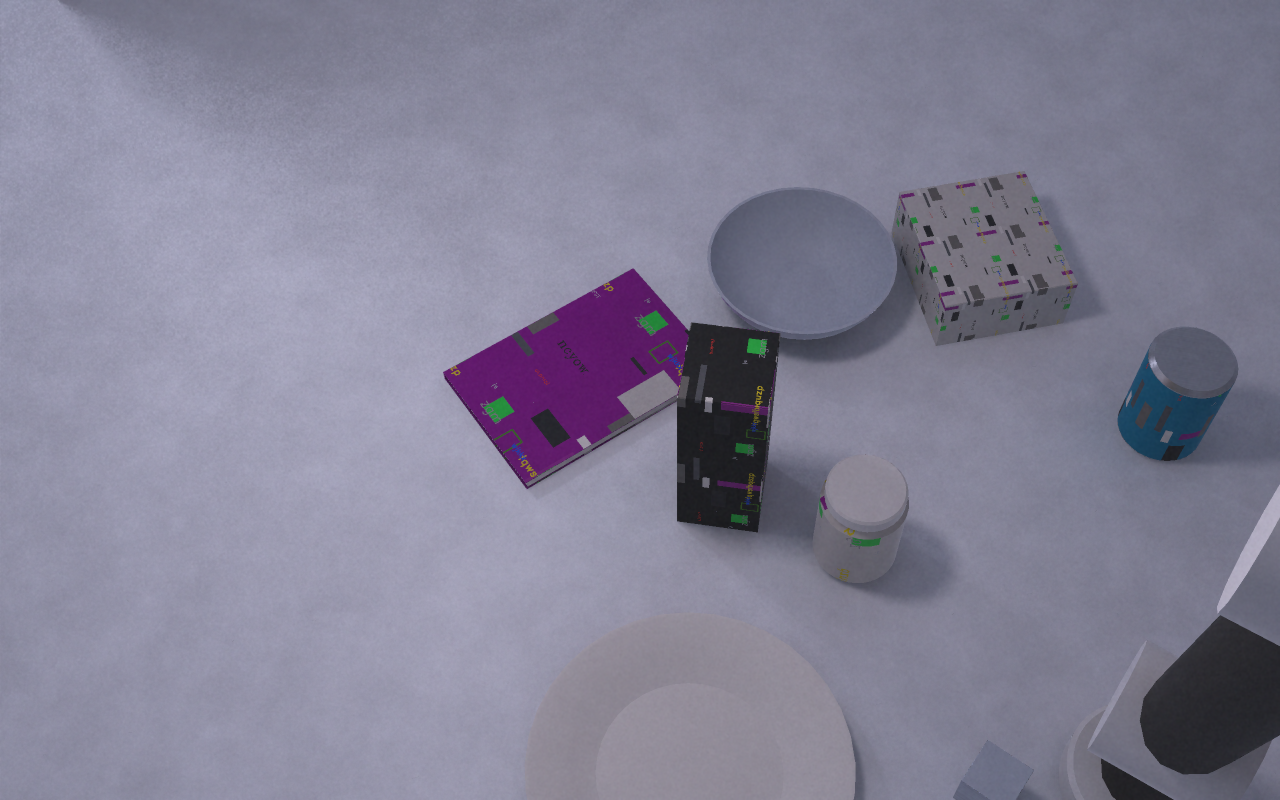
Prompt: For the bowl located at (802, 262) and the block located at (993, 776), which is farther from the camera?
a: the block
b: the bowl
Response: b

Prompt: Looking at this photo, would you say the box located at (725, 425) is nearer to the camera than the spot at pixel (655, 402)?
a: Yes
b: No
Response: a

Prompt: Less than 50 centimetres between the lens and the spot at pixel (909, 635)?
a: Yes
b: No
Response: b

